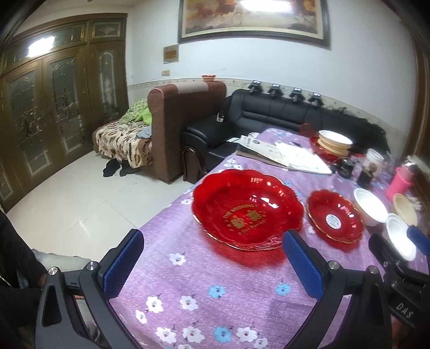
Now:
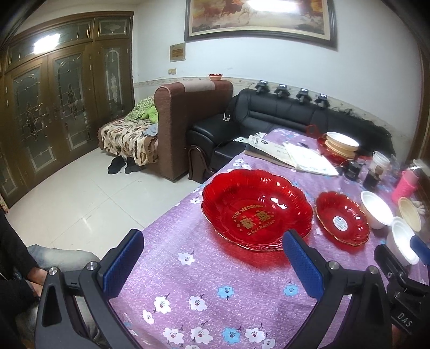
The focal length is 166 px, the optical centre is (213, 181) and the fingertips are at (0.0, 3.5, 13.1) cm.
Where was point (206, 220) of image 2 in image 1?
[197, 221]
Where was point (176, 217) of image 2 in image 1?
[168, 218]
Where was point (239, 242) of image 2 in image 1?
[230, 241]
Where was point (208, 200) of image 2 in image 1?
[198, 201]
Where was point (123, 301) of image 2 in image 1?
[117, 302]
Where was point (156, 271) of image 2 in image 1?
[148, 271]
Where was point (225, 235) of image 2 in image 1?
[216, 235]
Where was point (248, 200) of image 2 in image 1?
[240, 200]
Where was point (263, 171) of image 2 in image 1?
[253, 171]
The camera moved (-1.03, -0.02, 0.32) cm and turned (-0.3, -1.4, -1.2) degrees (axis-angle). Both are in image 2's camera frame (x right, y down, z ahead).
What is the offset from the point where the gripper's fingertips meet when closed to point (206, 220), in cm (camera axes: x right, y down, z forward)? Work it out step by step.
In image 1: (197, 221)
Lens distortion: small
Corrected for the turn = (197, 221) rotated by (0.3, 1.4, 1.2) degrees = (200, 220)
Parallax in x = 200 - 206 = -6 px, too small to triangulate
Estimated depth ≈ 28.6 cm
Right of the camera ≈ -1.1 cm
Down from the camera ≈ 6.9 cm
From the fingertips = (right, down, depth) - fingertips = (-1.1, 6.9, 28.6) - (0.0, 3.5, 13.1) = (-1.1, 3.4, 15.5) cm
Between the fingers? no
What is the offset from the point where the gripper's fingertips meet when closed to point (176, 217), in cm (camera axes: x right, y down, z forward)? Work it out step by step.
In image 1: (168, 218)
Lens distortion: small
Corrected for the turn = (168, 218) rotated by (0.3, 1.4, 1.2) degrees = (172, 216)
Parallax in x = 172 - 176 = -4 px, too small to triangulate
Estimated depth ≈ 28.7 cm
Right of the camera ≈ -6.5 cm
Down from the camera ≈ 6.4 cm
From the fingertips = (right, down, depth) - fingertips = (-6.5, 6.4, 28.7) - (0.0, 3.5, 13.1) = (-6.5, 2.9, 15.6) cm
Between the fingers? no
